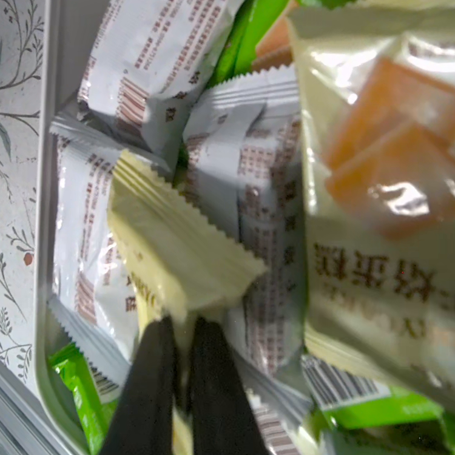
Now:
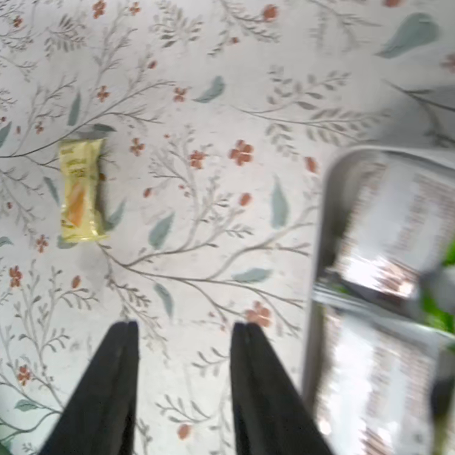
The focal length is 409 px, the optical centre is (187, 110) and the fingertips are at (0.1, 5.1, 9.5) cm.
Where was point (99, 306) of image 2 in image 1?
out of view
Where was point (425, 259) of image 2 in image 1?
[164, 79]
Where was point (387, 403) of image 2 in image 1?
[92, 245]
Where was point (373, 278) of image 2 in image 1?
[113, 106]
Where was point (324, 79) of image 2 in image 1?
out of view
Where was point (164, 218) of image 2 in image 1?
out of view
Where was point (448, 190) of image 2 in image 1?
out of view
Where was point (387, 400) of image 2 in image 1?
[92, 241]
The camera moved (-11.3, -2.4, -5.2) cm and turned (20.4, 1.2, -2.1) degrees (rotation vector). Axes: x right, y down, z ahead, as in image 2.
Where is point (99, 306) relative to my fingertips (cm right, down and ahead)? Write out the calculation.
Same point in image 1: out of view, so can't triangulate
Depth by eye ≈ 33.0 cm
Right of the camera ≈ -7.1 cm
Down from the camera ≈ 14.8 cm
From the fingertips = (right, down, depth) - fingertips = (-7.1, 14.8, 33.0) - (0.1, 5.1, 9.5) = (-7.2, 9.7, 23.5) cm
If I closed now, would that point be between the fingertips? no
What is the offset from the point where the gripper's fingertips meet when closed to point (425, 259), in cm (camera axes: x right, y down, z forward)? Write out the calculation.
Same point in image 1: (164, 79)
Lens distortion: small
Corrected for the turn = (164, 79) rotated by (-20.4, -1.2, 2.1) degrees = (153, 227)
Disparity in x = 153 - 425 = -272 px
Pixels from centre = 153 - 187 = -34 px
Depth = (focal length × move right - pixels from centre × move ahead) / disparity = (409 × (-11.3) - (-34) × (-5.2)) / (-272) = (-4621.7 - 176.8) / (-272) = -4798.5 / (-272) = 17.6 cm
Right of the camera ≈ 10.3 cm
Down from the camera ≈ 6.0 cm
From the fingertips = (right, down, depth) - fingertips = (10.3, 6.0, 17.6) - (0.1, 5.1, 9.5) = (10.2, 0.9, 8.1) cm
If I closed now, would that point be between the fingertips? no
